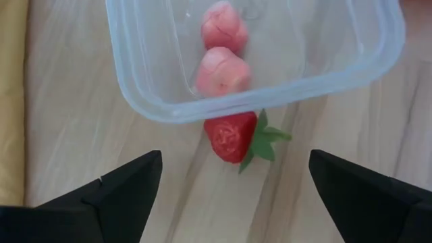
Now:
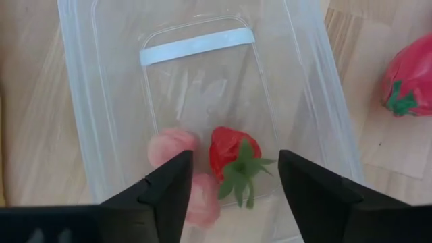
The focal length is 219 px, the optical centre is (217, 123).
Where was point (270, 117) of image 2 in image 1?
[285, 10]
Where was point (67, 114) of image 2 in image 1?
[88, 13]
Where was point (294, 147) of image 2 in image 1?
[311, 37]
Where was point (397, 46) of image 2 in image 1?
out of view
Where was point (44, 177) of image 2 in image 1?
[62, 70]
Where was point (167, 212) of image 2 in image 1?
on the gripper
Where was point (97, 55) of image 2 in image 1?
out of view
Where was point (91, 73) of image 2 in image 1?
out of view
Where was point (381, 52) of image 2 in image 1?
out of view
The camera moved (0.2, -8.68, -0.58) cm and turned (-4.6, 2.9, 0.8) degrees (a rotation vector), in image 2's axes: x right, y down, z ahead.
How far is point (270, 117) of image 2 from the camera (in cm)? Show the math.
Same point in image 1: (285, 10)
Lens distortion: small
Corrected for the turn = (285, 10) rotated by (4.6, -2.9, -0.8) degrees = (274, -12)
Parallax in y = -12 - 117 = -129 px
Pixels from centre = -12 - 123 = -135 px
Depth = (focal length · move down - pixels from centre · move ahead) / parallax = (219 · (-8.68) - (-135) · (-0.58)) / (-129) = (-1900.92 - 78.3) / (-129) = -1979.22 / (-129) = 15.3 cm
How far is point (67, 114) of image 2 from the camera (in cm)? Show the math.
Same point in image 1: (88, 13)
Lens distortion: small
Corrected for the turn = (88, 13) rotated by (4.6, -2.9, -0.8) degrees = (64, -12)
Parallax in y = -12 - 114 = -126 px
Pixels from centre = -12 - 123 = -135 px
Depth = (focal length · move down - pixels from centre · move ahead) / parallax = (219 · (-8.68) - (-135) · (-0.58)) / (-126) = (-1900.92 - 78.3) / (-126) = -1979.22 / (-126) = 15.7 cm
